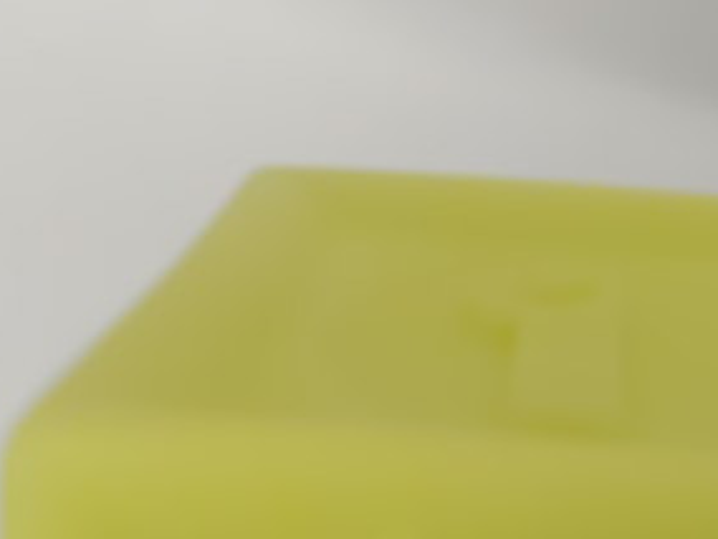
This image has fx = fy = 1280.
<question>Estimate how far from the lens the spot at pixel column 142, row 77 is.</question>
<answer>352 mm</answer>
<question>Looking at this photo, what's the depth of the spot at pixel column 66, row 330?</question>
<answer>376 mm</answer>
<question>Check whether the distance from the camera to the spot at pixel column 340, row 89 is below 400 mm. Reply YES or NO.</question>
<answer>YES</answer>
